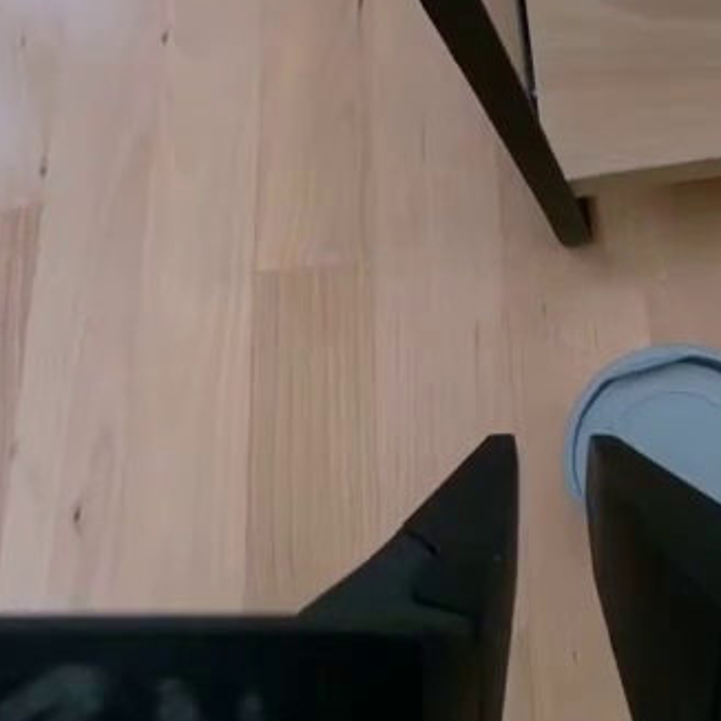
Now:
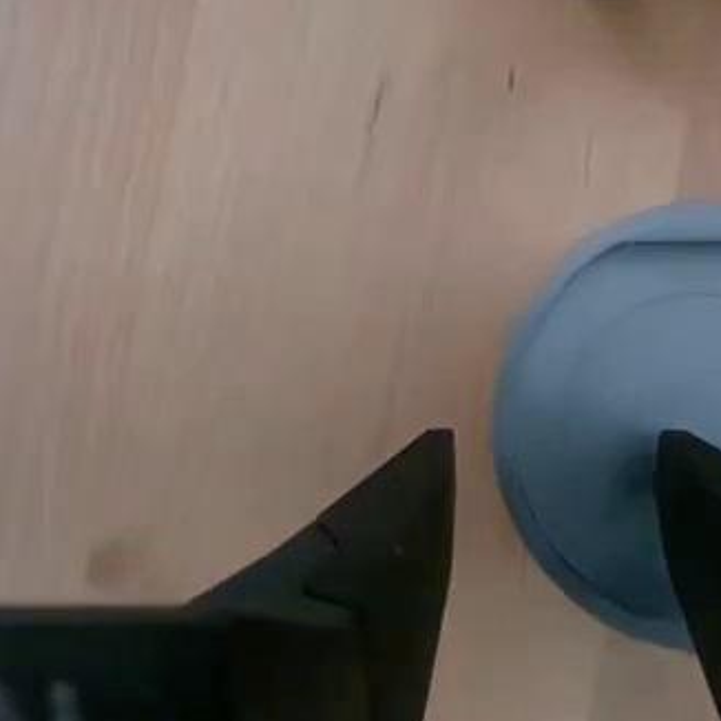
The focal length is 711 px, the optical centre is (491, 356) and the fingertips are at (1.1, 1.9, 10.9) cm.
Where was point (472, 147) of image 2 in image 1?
[531, 348]
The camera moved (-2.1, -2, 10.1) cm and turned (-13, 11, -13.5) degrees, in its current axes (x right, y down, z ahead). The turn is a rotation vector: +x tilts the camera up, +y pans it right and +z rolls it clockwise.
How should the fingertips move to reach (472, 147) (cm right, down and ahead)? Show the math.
Same point in image 1: (531, 348)
Lens distortion: small
With the camera's turn undone = (531, 348) rotated by (13, -11, 13.5) degrees = (414, 177)
Parallax in x = 414 − 472 = -58 px
Pixels from centre = 414 − 491 = -77 px
Depth = (focal length × move right − pixels from centre × move ahead) / parallax = (711 × (-2.1) − (-77) × 10.1) / (-58) = (-1493.1 − (-777.7)) / (-58) = -715.4 / (-58) = 12.3 cm
Right of the camera = (x − centre x) × depth / focal length = (472 − 491) × 12.3 / 711 = -0.3 cm
Down from the camera = (y − centre y) × depth / focal length = (147 − 356) × 12.3 / 711 = -3.6 cm
Offset = (right, down, depth) − fingertips = (-0.3, -3.6, 12.3) − (1.1, 1.9, 10.9) = (-1.4, -5.5, 1.4) cm
Would closing now pinch that exact spot? no
